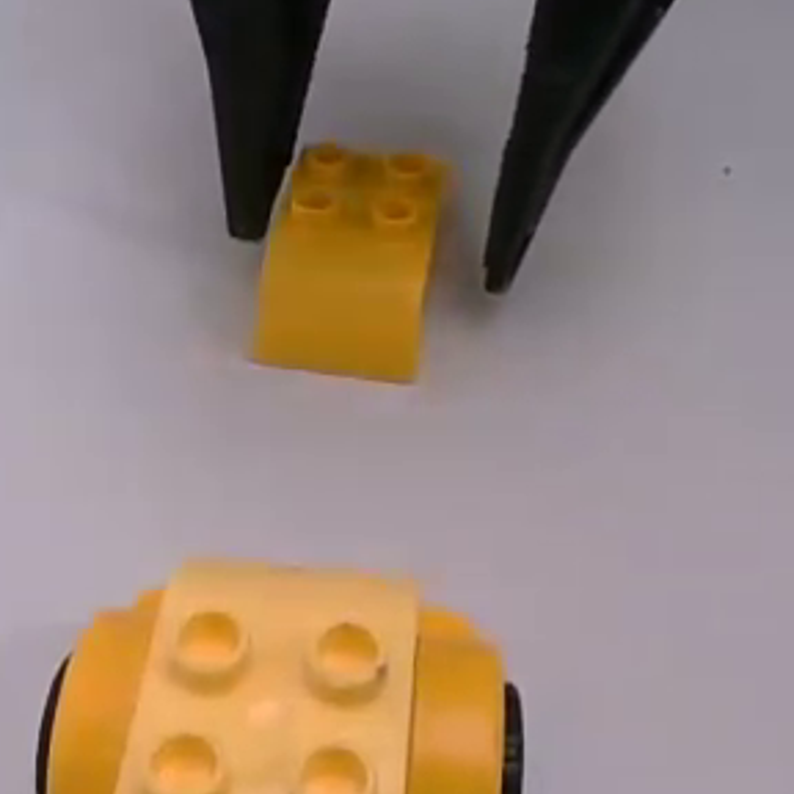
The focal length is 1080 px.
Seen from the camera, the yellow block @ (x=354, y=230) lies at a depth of two hundred six millimetres.
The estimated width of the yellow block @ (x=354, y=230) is thirty-one millimetres.
